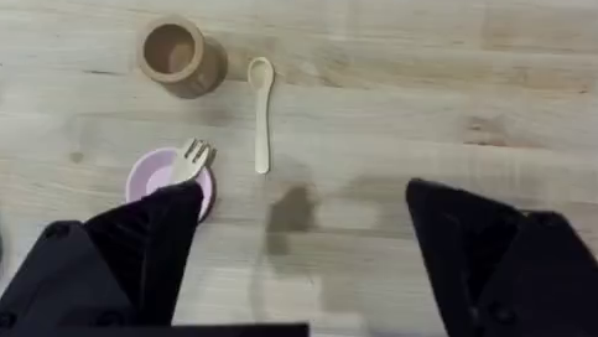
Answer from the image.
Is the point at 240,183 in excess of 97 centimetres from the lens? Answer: no
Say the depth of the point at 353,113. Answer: roughly 42 centimetres
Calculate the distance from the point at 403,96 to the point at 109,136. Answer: roughly 28 centimetres
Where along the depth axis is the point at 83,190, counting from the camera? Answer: roughly 43 centimetres
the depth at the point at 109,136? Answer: roughly 43 centimetres
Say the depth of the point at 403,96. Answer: roughly 42 centimetres
